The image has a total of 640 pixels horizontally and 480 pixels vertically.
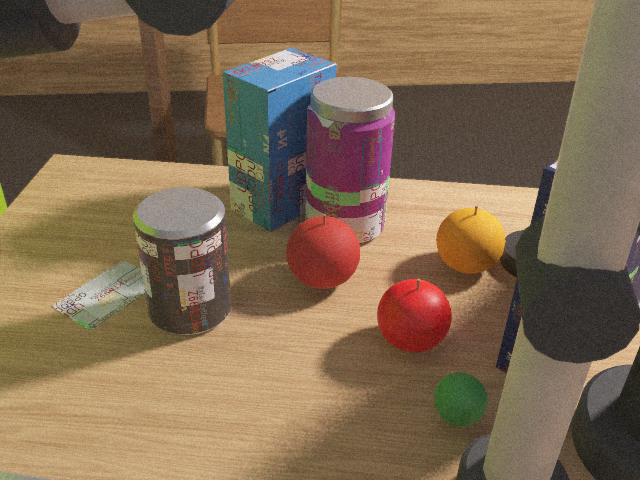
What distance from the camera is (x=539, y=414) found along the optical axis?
38.9cm

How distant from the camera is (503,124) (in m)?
3.015

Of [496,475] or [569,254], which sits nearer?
[569,254]

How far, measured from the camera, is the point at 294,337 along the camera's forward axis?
1.971 ft

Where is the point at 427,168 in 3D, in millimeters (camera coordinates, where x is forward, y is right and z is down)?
(2685, 417, -278)

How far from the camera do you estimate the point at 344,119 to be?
2.063 feet

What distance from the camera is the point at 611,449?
46.9 centimetres

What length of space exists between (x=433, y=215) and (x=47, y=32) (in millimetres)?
505

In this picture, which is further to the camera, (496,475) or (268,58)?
(268,58)

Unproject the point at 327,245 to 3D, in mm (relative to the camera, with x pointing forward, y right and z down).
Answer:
(616, 7, 5)

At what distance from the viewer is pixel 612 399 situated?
50.6cm

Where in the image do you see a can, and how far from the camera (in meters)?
(184, 259), 0.548 meters

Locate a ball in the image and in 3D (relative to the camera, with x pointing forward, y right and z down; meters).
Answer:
(460, 399), at (0.503, 0.102, 0.116)

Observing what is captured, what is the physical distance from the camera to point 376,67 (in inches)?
128.69

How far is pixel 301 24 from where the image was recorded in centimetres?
216.3

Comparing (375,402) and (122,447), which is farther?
(375,402)

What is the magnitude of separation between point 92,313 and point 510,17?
9.871 ft

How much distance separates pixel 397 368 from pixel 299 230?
0.504 ft

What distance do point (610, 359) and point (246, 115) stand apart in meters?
0.398
